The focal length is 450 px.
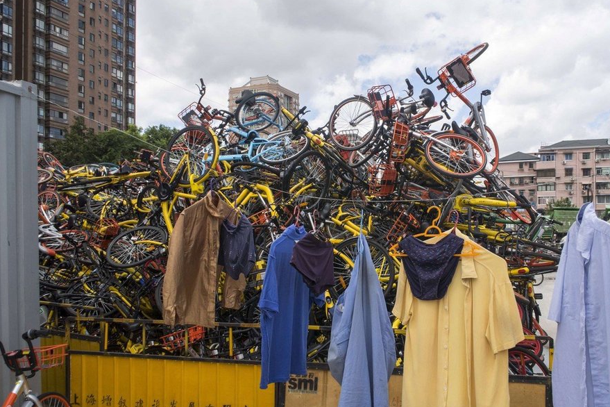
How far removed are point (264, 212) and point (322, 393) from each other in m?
2.80

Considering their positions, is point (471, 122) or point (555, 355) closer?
point (555, 355)

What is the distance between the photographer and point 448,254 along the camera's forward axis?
356cm

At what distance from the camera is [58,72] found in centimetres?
4996

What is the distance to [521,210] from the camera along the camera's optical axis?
711 cm

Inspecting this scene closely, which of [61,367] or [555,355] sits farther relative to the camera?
[61,367]

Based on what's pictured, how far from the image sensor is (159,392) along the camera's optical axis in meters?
4.97

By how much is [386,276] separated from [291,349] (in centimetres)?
217

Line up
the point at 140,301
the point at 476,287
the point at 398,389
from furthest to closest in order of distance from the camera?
the point at 140,301 → the point at 398,389 → the point at 476,287

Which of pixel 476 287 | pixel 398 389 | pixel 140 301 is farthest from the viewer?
pixel 140 301

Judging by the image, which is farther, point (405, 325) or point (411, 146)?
point (411, 146)

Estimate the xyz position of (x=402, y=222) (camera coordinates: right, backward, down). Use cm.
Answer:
(144, -658, 28)

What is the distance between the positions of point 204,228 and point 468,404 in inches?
117

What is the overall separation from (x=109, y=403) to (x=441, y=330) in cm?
382

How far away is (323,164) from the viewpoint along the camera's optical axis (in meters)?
7.21

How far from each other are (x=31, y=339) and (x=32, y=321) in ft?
1.09

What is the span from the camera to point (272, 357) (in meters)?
4.20

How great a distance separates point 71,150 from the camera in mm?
27248

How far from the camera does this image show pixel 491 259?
3.52 m

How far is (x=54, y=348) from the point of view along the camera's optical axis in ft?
13.8

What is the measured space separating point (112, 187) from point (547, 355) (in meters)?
8.12

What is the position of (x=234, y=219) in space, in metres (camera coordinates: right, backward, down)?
(-0.78, -4.88, 0.18)

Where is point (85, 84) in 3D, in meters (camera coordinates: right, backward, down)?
(-26.65, -53.77, -14.42)
